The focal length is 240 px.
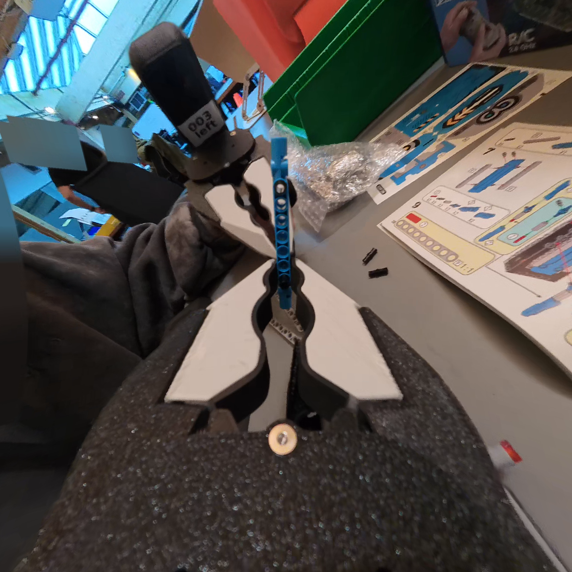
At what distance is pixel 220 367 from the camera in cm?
7.2

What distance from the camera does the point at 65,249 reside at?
0.356m

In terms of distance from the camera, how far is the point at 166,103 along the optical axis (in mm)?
190

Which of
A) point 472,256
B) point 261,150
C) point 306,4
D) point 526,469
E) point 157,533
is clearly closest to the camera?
point 157,533

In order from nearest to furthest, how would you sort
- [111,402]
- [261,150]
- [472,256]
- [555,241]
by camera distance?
1. [111,402]
2. [555,241]
3. [472,256]
4. [261,150]

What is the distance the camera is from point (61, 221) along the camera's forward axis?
15.645 ft

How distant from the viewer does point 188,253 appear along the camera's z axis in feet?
1.150

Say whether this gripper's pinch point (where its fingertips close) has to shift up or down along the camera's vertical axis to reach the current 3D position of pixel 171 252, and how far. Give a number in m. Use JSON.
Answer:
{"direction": "up", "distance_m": 0.034}

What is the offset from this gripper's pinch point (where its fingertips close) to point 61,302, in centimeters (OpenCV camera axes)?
(-31.1, 3.9, 18.1)

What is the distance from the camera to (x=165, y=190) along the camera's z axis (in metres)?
1.308

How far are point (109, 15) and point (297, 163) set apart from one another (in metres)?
6.871

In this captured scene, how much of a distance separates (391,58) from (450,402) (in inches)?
16.39

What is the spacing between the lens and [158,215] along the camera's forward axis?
1159 mm

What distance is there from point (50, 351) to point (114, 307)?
0.097 meters

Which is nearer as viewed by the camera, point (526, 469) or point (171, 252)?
point (526, 469)

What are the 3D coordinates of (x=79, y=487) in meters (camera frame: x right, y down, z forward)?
(-0.041, 0.040, 0.048)

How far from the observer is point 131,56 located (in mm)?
163

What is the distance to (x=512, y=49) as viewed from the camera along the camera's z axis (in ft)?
0.781

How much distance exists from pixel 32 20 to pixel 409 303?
6.826m

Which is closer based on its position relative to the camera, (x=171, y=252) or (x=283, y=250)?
(x=283, y=250)

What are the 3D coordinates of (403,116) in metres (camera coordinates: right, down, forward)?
(0.151, -0.218, 0.309)

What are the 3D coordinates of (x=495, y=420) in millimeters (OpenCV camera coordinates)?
(106, 68, 121)

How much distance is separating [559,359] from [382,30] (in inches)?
14.99

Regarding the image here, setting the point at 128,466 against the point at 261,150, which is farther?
the point at 261,150

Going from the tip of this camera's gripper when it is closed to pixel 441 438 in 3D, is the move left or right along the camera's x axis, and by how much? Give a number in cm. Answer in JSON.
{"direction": "right", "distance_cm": 3.7}

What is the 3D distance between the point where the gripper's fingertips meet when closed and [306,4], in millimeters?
542

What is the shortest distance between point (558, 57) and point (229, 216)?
1.034ft
